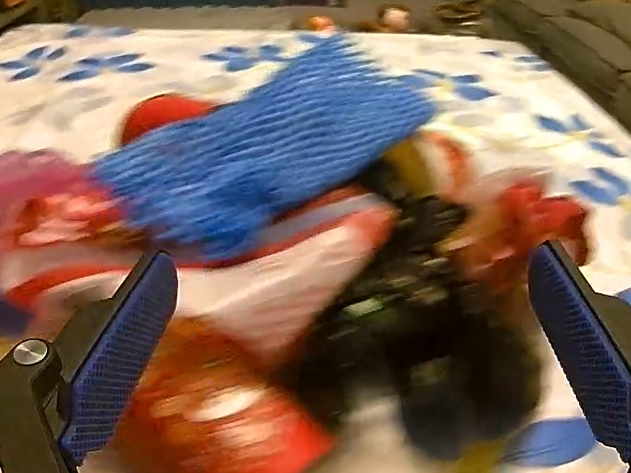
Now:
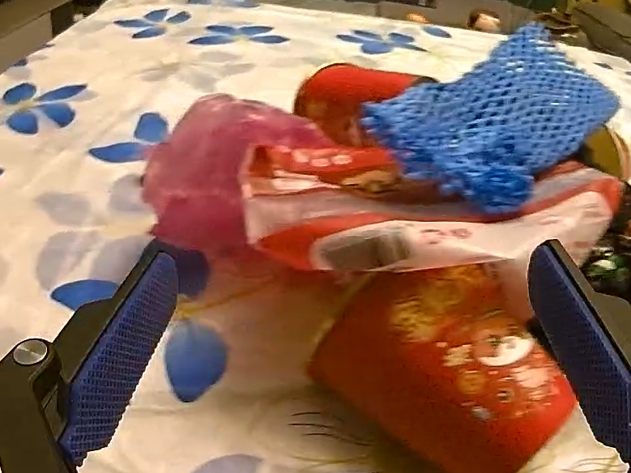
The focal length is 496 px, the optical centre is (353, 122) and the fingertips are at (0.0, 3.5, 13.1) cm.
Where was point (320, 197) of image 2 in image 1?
[56, 249]
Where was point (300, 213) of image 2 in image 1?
[37, 265]
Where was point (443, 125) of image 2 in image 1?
[188, 165]
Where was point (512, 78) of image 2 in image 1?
[295, 98]
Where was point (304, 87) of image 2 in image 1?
[126, 125]
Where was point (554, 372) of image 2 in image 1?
[286, 425]
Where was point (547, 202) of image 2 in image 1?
[280, 244]
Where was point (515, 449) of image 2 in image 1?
out of view
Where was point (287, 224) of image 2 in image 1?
[29, 276]
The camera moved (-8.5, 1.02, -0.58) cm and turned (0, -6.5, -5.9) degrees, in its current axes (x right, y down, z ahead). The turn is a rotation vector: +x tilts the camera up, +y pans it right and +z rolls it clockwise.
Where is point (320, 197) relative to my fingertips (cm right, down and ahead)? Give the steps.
Same point in image 1: (56, 249)
Lens distortion: too large to triangulate
Estimated depth: about 17.8 cm
Right of the camera = (x - centre x) * depth / focal length = (320 - 353) * 17.8 / 496 = -1.2 cm
Down from the camera = (y - centre y) * depth / focal length = (197 - 122) * 17.8 / 496 = 2.7 cm
From the fingertips = (right, down, depth) - fingertips = (-1.2, 2.7, 17.8) - (0.0, 3.5, 13.1) = (-1.2, -0.8, 4.7) cm
Would closing now pinch that exact spot? no
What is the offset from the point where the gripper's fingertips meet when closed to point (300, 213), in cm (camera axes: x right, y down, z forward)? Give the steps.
Same point in image 1: (37, 265)
Lens distortion: too large to triangulate
Estimated depth: about 16.8 cm
Right of the camera = (x - centre x) * depth / focal length = (300 - 353) * 16.8 / 496 = -1.8 cm
Down from the camera = (y - centre y) * depth / focal length = (213 - 122) * 16.8 / 496 = 3.1 cm
From the fingertips = (right, down, depth) - fingertips = (-1.8, 3.1, 16.8) - (0.0, 3.5, 13.1) = (-1.8, -0.4, 3.7) cm
Would closing now pinch that exact spot? no
